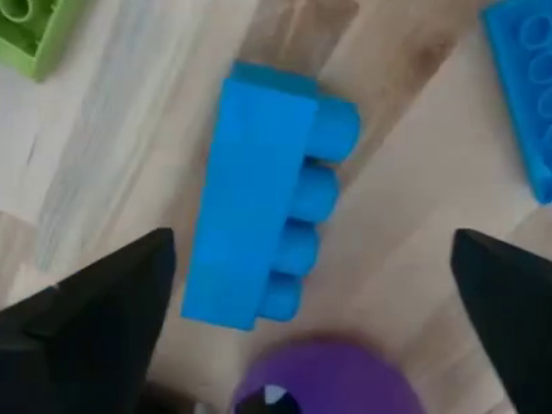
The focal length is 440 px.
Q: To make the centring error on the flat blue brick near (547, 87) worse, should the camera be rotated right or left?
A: left
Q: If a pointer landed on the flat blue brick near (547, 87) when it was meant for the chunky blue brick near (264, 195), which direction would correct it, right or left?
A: left
